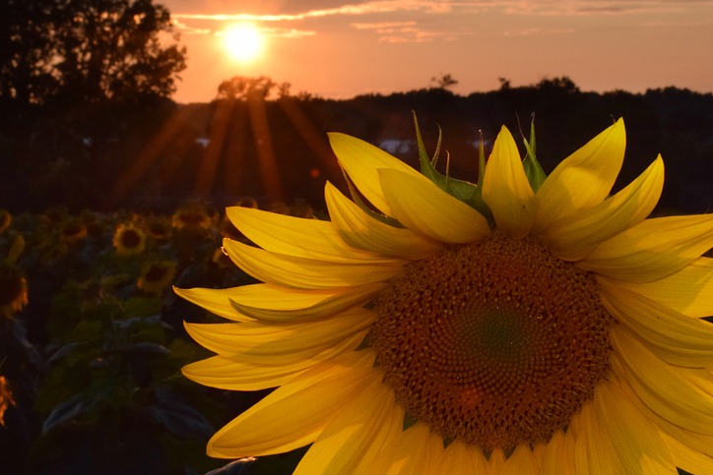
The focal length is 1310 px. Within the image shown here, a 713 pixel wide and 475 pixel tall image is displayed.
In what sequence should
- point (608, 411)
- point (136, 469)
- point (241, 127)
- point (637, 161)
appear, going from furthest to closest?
1. point (241, 127)
2. point (637, 161)
3. point (136, 469)
4. point (608, 411)

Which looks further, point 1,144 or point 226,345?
point 1,144

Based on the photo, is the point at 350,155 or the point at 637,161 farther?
the point at 637,161

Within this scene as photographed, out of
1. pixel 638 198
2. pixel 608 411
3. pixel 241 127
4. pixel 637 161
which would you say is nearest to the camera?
pixel 638 198

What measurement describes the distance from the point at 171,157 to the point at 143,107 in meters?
4.34

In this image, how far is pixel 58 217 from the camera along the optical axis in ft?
49.8

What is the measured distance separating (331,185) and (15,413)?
19.3ft

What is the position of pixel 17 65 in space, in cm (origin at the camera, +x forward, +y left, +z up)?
(5865, 1505, 764)

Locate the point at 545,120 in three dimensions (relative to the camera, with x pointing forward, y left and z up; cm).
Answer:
(4833, -698, 433)

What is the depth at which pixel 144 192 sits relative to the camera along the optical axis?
54698 mm

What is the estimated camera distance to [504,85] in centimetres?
5067

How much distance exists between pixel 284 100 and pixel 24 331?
4117 centimetres

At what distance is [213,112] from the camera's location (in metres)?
54.5

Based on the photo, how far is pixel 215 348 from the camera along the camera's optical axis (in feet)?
3.95

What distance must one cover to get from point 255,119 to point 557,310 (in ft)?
158

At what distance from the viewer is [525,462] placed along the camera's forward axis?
4.16ft

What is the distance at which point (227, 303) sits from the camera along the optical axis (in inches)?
46.3

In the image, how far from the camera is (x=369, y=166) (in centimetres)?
109

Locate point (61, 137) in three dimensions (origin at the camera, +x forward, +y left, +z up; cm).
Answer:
(5779, 1293, 440)

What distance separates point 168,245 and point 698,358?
36.2 feet

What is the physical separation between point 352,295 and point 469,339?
13 cm

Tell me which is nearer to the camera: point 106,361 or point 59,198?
point 106,361

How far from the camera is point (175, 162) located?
5550 cm
